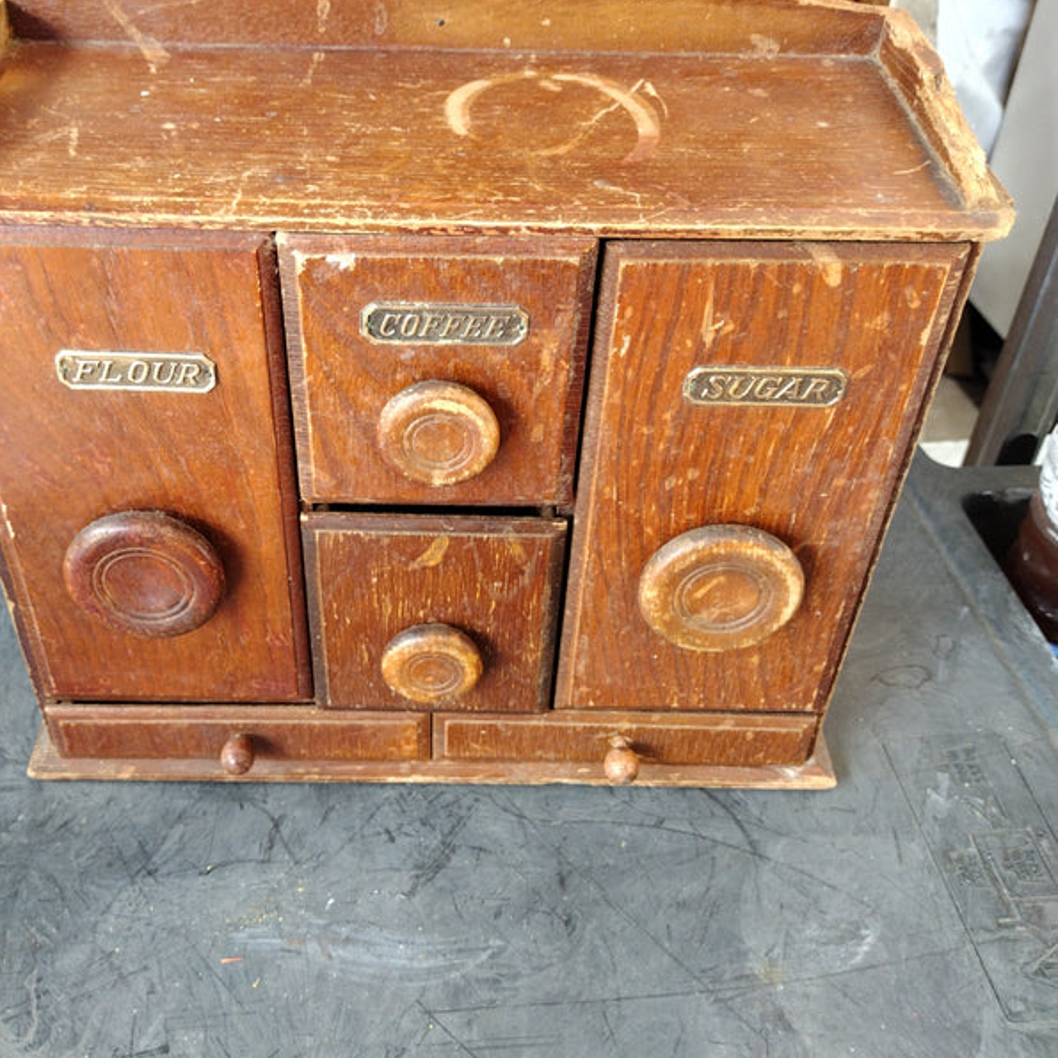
What's the real length of the flour nameplate at <136, 370>, longest dimension in centimeters? Leave out the unit.
Answer: 5.2
What is the distance between the metal nameplate at <445, 324> and the wooden spice cabinet at <438, 342>, measured point to point in centimeters? Leave out the unit.
Answer: 0.7
Need to know how long the metal nameplate at <445, 324> is before moving on. Measure in centimeters. Leave out the unit.
Answer: 5.4
What depth does the camera see the flour nameplate at <136, 370> at in centimeters? Leave out the unit.
Answer: 61.0
